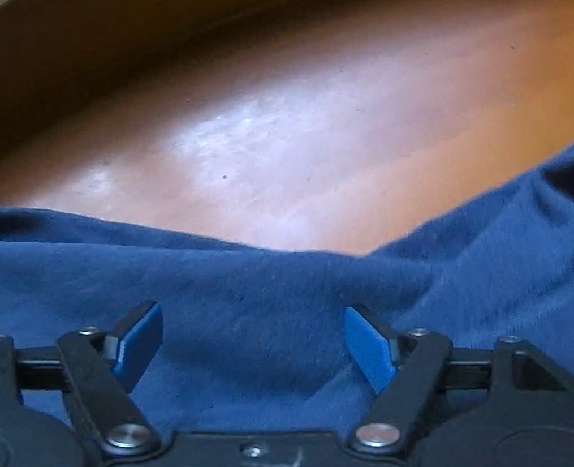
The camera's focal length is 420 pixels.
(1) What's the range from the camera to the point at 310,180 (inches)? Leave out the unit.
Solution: 7.9
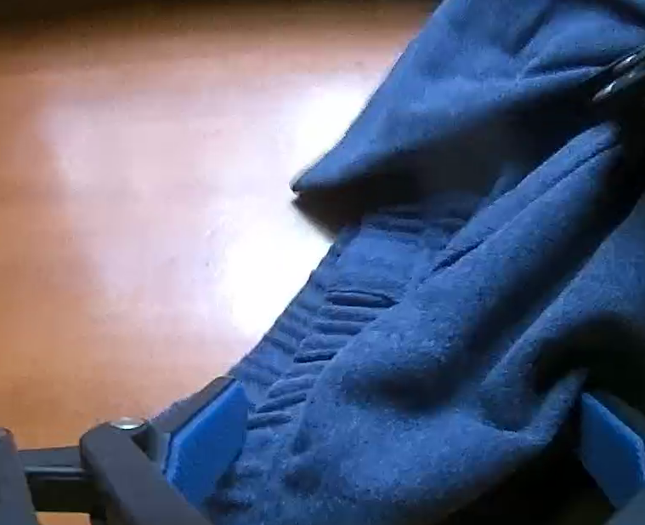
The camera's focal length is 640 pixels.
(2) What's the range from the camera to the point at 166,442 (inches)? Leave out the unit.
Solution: 4.2
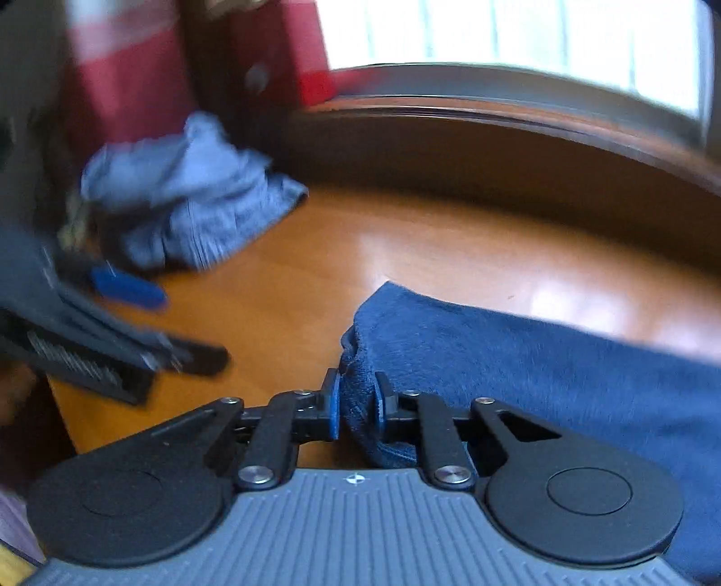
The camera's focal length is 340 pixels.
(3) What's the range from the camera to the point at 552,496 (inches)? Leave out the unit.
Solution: 1.9
